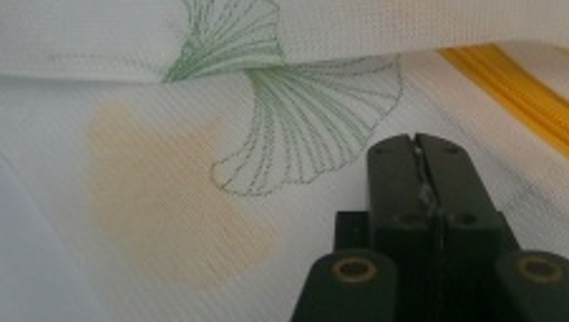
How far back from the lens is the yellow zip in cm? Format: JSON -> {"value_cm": 10.8}
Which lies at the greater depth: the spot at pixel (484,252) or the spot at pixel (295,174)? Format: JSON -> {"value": "spot at pixel (295,174)"}
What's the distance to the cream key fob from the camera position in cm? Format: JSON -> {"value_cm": null}
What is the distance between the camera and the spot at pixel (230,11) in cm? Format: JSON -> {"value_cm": 13.6}
